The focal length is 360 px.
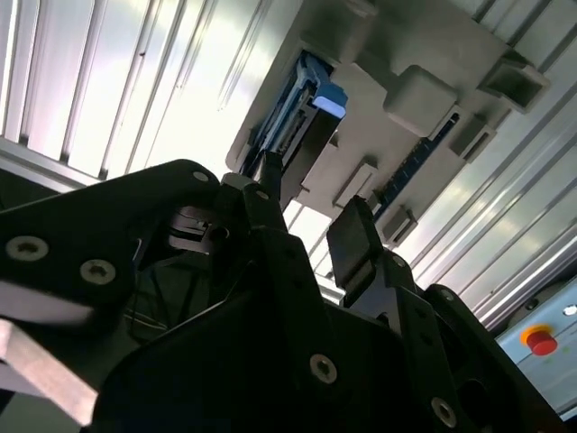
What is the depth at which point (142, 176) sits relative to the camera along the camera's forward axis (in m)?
0.094

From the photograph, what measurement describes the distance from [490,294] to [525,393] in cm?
42.5

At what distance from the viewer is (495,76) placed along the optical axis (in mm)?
299

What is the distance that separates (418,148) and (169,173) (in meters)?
0.288

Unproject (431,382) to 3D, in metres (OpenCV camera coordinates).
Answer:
(0.029, 0.034, 0.072)

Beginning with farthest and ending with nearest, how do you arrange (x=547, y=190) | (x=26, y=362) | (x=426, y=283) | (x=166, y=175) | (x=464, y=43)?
(x=426, y=283)
(x=547, y=190)
(x=464, y=43)
(x=166, y=175)
(x=26, y=362)

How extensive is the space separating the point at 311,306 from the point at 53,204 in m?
0.058

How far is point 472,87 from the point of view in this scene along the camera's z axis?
31.5cm

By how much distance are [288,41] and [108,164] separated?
218 millimetres

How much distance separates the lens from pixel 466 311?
11.0 centimetres

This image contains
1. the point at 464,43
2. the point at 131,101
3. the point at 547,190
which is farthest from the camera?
the point at 547,190

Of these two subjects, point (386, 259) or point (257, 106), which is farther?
point (257, 106)

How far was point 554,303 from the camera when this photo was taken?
0.410 meters

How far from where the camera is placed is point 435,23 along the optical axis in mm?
291

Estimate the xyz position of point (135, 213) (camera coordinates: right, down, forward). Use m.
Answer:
(-0.035, 0.000, 0.082)

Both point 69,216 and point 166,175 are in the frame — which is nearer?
point 69,216

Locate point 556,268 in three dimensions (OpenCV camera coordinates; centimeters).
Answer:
(33.1, 6.6, 43.3)

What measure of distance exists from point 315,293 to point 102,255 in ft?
0.144

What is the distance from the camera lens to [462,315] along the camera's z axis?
107 millimetres

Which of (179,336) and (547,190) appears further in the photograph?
(547,190)

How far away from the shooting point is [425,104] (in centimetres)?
18.8

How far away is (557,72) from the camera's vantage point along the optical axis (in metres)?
0.317

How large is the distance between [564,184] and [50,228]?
45.9 cm
